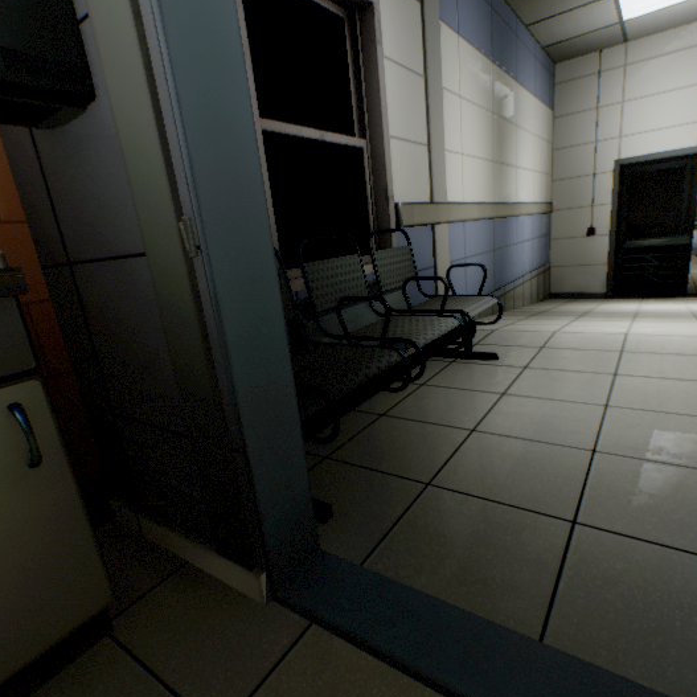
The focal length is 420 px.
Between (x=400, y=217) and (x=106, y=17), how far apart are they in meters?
2.54

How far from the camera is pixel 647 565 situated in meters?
1.13

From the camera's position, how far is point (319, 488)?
166cm

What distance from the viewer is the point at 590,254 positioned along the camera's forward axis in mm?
7590

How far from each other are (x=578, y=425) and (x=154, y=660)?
1.84m

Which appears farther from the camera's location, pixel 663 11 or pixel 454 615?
pixel 663 11

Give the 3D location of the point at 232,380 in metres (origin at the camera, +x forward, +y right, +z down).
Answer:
(0.98, -0.27, 0.08)

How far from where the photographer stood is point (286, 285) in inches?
80.6

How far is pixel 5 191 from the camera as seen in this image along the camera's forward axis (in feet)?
4.35

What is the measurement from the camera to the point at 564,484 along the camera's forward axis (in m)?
1.52

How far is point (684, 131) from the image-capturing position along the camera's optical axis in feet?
21.3

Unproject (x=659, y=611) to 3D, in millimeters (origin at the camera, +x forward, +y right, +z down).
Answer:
(992, 747, 634)

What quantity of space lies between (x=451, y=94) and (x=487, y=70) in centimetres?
112

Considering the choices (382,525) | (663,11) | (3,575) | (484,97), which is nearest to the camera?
(3,575)

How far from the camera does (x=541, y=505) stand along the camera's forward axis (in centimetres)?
142

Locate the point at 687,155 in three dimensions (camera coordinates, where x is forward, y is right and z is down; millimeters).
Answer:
(6716, 5270, -2986)

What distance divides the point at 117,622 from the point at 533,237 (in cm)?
725

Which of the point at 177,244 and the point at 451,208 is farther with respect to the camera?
the point at 451,208

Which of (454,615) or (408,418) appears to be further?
(408,418)

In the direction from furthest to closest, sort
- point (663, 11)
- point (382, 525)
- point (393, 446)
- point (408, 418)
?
point (663, 11), point (408, 418), point (393, 446), point (382, 525)

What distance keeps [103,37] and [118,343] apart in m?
0.74

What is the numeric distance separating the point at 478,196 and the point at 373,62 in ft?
7.14

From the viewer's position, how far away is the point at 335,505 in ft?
5.05
